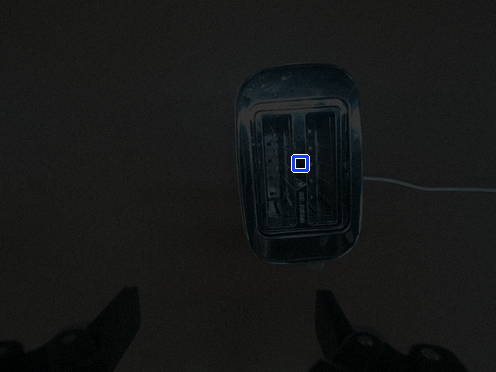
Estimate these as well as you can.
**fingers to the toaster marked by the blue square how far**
23.6 cm

